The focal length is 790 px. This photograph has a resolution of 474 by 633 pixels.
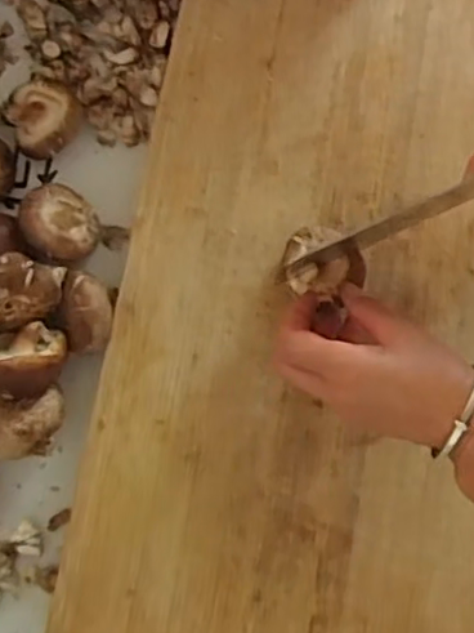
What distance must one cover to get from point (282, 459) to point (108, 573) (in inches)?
4.94

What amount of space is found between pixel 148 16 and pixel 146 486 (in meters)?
0.32

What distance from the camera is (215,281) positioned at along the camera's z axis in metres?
0.53

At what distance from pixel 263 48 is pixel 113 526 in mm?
331

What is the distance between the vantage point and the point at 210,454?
20.46 inches

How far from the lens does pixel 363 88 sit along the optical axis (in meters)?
0.53

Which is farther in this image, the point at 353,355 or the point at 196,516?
the point at 196,516

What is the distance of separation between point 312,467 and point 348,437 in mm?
29

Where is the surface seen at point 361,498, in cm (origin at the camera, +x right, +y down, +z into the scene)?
(7.9, 11.2, 51.4)

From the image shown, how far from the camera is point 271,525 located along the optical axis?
1.688 feet

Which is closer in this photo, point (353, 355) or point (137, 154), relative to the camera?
point (353, 355)

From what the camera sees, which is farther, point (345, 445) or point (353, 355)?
point (345, 445)

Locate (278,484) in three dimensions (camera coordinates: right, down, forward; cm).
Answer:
(2.7, 10.4, 51.7)

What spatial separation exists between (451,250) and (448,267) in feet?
0.04

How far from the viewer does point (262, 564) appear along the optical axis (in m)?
0.51

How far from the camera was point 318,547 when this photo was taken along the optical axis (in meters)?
0.51

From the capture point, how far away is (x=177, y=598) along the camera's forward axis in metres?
0.51

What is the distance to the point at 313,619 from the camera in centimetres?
51.1

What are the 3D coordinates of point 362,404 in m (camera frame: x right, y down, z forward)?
(0.071, 0.048, 0.450)

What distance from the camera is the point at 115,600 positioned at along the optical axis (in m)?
0.51

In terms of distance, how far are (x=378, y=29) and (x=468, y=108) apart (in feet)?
0.28
